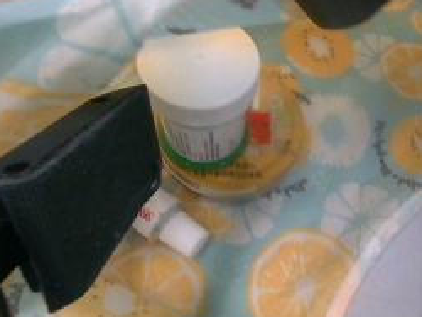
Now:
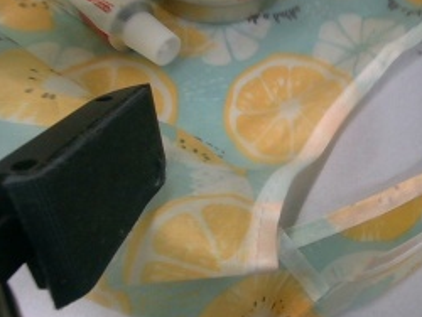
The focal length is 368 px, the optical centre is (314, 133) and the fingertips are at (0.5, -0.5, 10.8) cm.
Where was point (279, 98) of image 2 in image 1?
[294, 275]
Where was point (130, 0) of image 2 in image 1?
[167, 206]
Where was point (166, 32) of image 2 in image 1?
[197, 230]
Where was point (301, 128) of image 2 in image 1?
[316, 310]
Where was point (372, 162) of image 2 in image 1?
out of view
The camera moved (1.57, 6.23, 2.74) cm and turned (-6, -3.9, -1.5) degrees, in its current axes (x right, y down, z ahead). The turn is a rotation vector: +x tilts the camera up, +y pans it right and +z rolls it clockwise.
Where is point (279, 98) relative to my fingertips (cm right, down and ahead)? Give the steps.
Match in image 1: (294, 275)
Lens distortion: small
Without the rotation = (294, 275) rotated by (6, 3.9, 1.5) degrees = (316, 232)
Disparity in y = 232 - 98 = 134 px
Pixels from centre = 232 - 133 = 99 px
Depth = (focal length · move down - pixels from centre · move ahead) / disparity = (368 · 6.23 - 99 · 2.74) / 134 = (2292.64 - 271.26) / 134 = 2021.38 / 134 = 15.1 cm
Right of the camera = (x - centre x) · depth / focal length = (279 - 314) · 15.1 / 368 = -1.4 cm
Down from the camera = (y - centre y) · depth / focal length = (98 - 133) · 15.1 / 368 = -1.4 cm
Offset = (right, down, depth) - fingertips = (-1.4, -1.4, 15.1) - (0.5, -0.5, 10.8) = (-1.9, -0.9, 4.3) cm
If I closed now, would that point be between the fingertips? no
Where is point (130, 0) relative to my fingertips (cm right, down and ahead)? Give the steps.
Match in image 1: (167, 206)
Lens distortion: small
Without the rotation = (167, 206) rotated by (6, 3.9, 1.5) degrees = (196, 162)
Disparity in y = 162 - 0 = 162 px
Pixels from centre = 162 - 133 = 29 px
Depth = (focal length · move down - pixels from centre · move ahead) / disparity = (368 · 6.23 - 29 · 2.74) / 162 = (2292.64 - 79.46) / 162 = 2213.18 / 162 = 13.7 cm
Right of the camera = (x - centre x) · depth / focal length = (130 - 314) · 13.7 / 368 = -6.8 cm
Down from the camera = (y - centre y) · depth / focal length = (0 - 133) · 13.7 / 368 = -5.0 cm
Offset = (right, down, depth) - fingertips = (-6.8, -5.0, 13.7) - (0.5, -0.5, 10.8) = (-7.3, -4.5, 2.9) cm
If I closed now, would that point be between the fingertips? no
